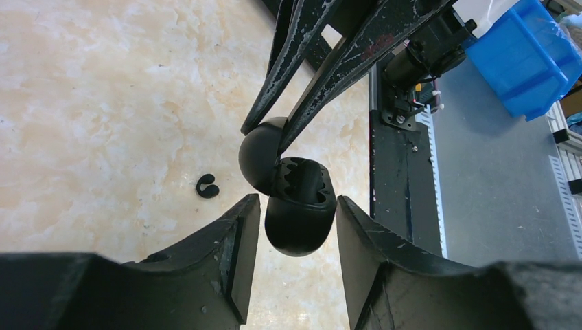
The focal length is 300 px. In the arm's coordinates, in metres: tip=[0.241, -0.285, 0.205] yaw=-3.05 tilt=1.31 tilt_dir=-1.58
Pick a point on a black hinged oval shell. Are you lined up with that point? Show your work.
Black hinged oval shell: pixel (300, 213)
Going straight down, the gripper lands at: (295, 203)
Error right in the picture ≈ -0.018 m
Error up in the picture ≈ -0.019 m
Picture right, in the arm's axes = (cos(yaw), sin(yaw)) = (cos(-3.05), sin(-3.05)) = (-0.996, -0.091)
Picture up, in the arm's axes = (-sin(yaw), cos(yaw)) = (0.091, -0.996)
Move = error right * picture right + error up * picture up = -0.018 * (-0.996, -0.091) + (-0.019) * (0.091, -0.996) = (0.016, 0.021) m
New position = tip + move = (0.241, -0.285) + (0.016, 0.021) = (0.257, -0.264) m
Distance to move = sqrt(0.016^2 + 0.021^2) = 0.026 m
Lined up (within 0.02 m)? 0.026 >= 0.02, so no
